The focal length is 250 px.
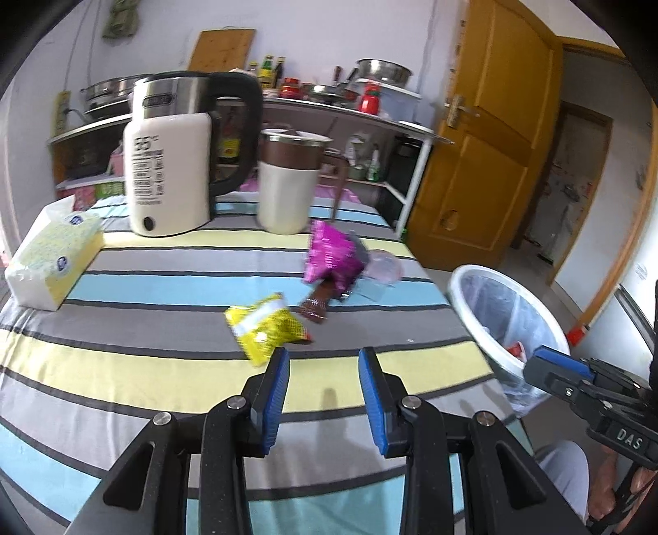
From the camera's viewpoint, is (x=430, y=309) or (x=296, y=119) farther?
(x=296, y=119)

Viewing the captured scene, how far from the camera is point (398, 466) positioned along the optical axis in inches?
5.18

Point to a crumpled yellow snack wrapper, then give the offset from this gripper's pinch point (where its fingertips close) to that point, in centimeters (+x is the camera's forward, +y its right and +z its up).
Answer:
[265, 329], offset (4.8, -4.4, 0.5)

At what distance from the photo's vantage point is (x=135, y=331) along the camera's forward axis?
0.169m

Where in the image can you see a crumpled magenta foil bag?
(332, 258)

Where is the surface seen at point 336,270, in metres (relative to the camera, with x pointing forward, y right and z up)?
(0.228, 0.009, 0.016)

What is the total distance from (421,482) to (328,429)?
11.5cm

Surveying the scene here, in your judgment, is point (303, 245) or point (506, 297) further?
point (506, 297)

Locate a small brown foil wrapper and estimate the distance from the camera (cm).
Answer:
(315,301), 23.4 cm

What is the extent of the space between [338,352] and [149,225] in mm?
288

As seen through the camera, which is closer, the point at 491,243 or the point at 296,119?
the point at 296,119

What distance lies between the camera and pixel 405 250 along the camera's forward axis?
37.9 centimetres

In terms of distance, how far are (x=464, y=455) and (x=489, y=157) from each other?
4.709 feet

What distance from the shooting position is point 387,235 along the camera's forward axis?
0.408 m

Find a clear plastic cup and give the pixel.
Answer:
(384,267)

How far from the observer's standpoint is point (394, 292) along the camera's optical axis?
282mm

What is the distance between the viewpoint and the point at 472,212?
1197mm

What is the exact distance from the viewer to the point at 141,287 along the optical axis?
208 mm

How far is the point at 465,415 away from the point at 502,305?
12.88 inches

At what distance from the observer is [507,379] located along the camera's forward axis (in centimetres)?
22.7

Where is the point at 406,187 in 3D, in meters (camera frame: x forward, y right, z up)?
(1.093, 0.383, 0.474)
